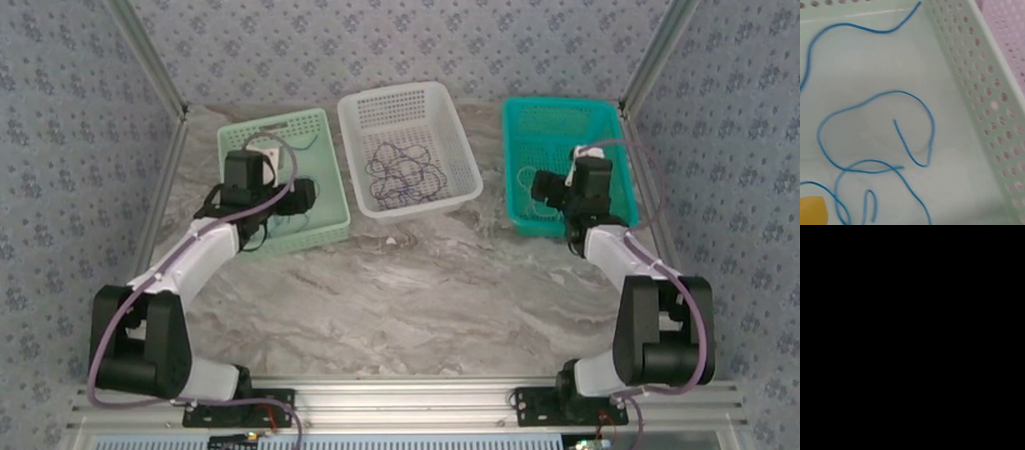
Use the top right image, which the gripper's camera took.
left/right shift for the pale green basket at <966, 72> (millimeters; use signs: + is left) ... -42
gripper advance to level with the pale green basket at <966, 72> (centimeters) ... 17.0
